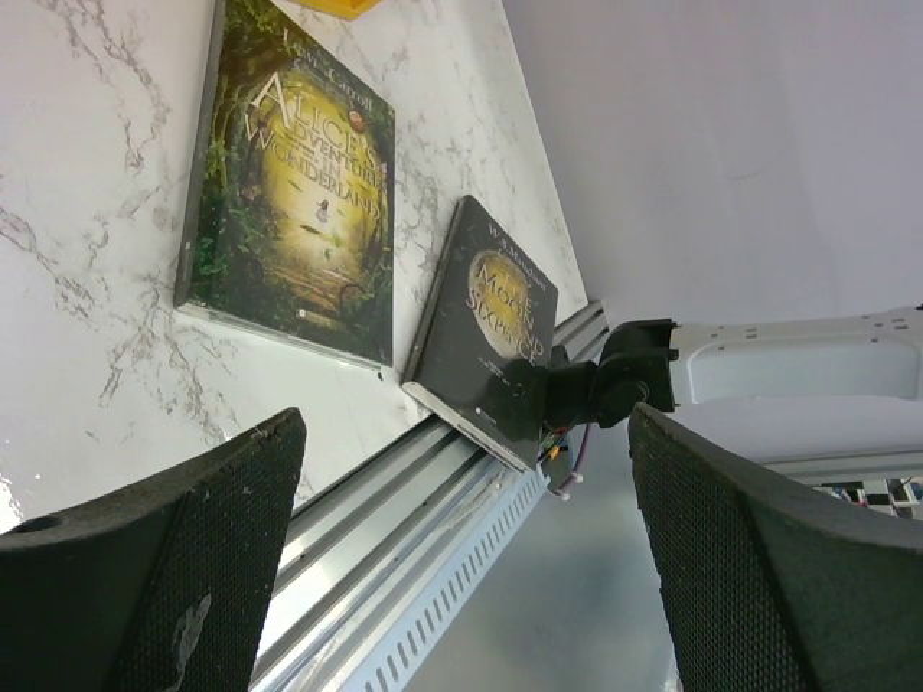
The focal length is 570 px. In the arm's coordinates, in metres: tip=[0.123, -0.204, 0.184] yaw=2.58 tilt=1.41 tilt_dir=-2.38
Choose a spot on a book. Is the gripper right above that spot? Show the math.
Book: pixel (286, 255)
Where the gripper would land: (118, 483)
Offset right in the picture ~ 0.054 m
Offset up in the picture ~ 0.136 m
Picture right, in the arm's axes = (cos(yaw), sin(yaw)) = (cos(2.58), sin(2.58)) = (-0.846, 0.533)
Picture up, in the arm's axes = (-sin(yaw), cos(yaw)) = (-0.533, -0.846)
Move = offset right * picture right + offset up * picture up = 0.054 * (-0.846, 0.533) + 0.136 * (-0.533, -0.846) = (-0.118, -0.086) m
Target = tip + move = (0.123, -0.204) + (-0.118, -0.086) = (0.005, -0.290) m
Length of the move = sqrt((-0.118)**2 + (-0.086)**2) = 0.146 m
Lined up (within 0.02 m)? 0.146 >= 0.02, so no
